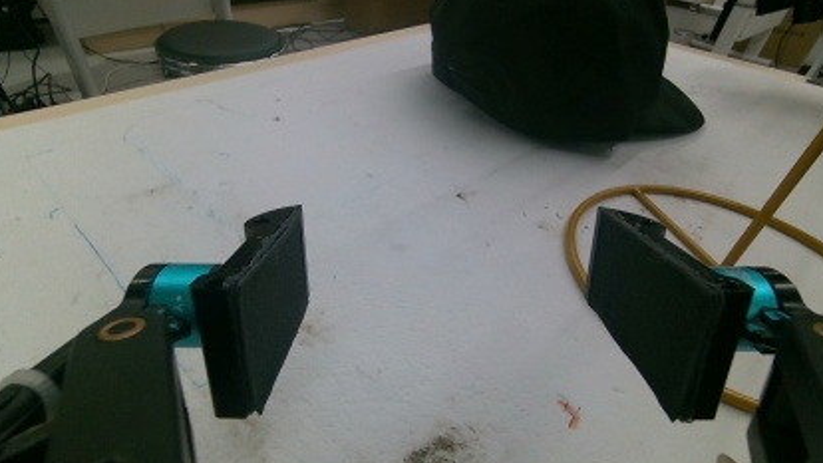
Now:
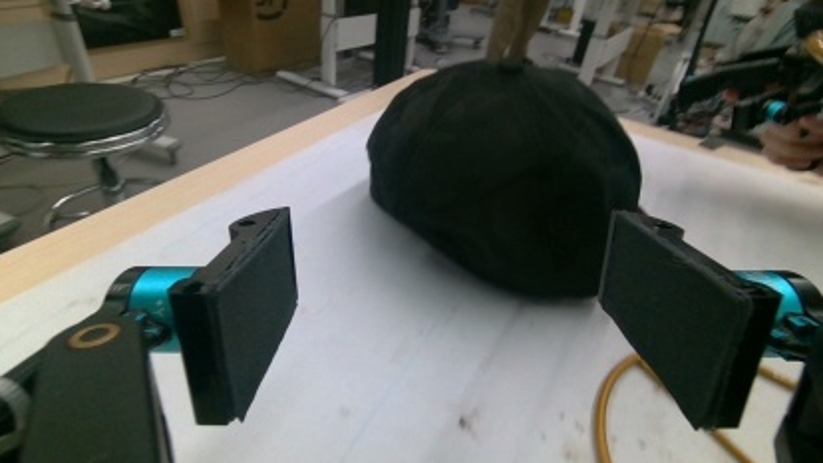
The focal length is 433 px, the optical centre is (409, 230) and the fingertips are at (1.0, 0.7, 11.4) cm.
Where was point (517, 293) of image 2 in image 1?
[538, 139]
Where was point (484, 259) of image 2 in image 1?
[506, 97]
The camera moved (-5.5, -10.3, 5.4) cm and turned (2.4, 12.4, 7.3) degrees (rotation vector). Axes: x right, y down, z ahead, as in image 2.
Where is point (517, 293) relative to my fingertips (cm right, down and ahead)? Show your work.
Match in image 1: (538, 139)
Lens distortion: small
Without the rotation = (538, 139) rotated by (-2.4, -12.4, -7.3) degrees = (430, 152)
Disparity in y = 152 - 293 = -141 px
Pixels from centre = 152 - 230 = -78 px
Depth = (focal length * move down - pixels from centre * move ahead) / disparity = (433 * (-10.3) - (-78) * 5.4) / (-141) = (-4459.9 - (-421.2)) / (-141) = -4038.7 / (-141) = 28.6 cm
Right of the camera = (x - centre x) * depth / focal length = (517 - 409) * 28.6 / 433 = 7.1 cm
Down from the camera = (y - centre y) * depth / focal length = (293 - 230) * 28.6 / 433 = 4.2 cm
Offset = (right, down, depth) - fingertips = (7.1, 4.2, 28.6) - (1.0, 0.7, 11.4) = (6.1, 3.5, 17.2) cm
Between the fingers? no
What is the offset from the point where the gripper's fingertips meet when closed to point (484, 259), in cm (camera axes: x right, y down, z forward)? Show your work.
Match in image 1: (506, 97)
Lens distortion: small
Without the rotation = (506, 97) rotated by (-2.4, -12.4, -7.3) degrees = (395, 114)
Disparity in y = 114 - 259 = -145 px
Pixels from centre = 114 - 230 = -116 px
Depth = (focal length * move down - pixels from centre * move ahead) / disparity = (433 * (-10.3) - (-116) * 5.4) / (-145) = (-4459.9 - (-626.4)) / (-145) = -3833.5 / (-145) = 26.4 cm
Right of the camera = (x - centre x) * depth / focal length = (484 - 409) * 26.4 / 433 = 4.6 cm
Down from the camera = (y - centre y) * depth / focal length = (259 - 230) * 26.4 / 433 = 1.8 cm
Offset = (right, down, depth) - fingertips = (4.6, 1.8, 26.4) - (1.0, 0.7, 11.4) = (3.6, 1.1, 15.0) cm
Between the fingers? no
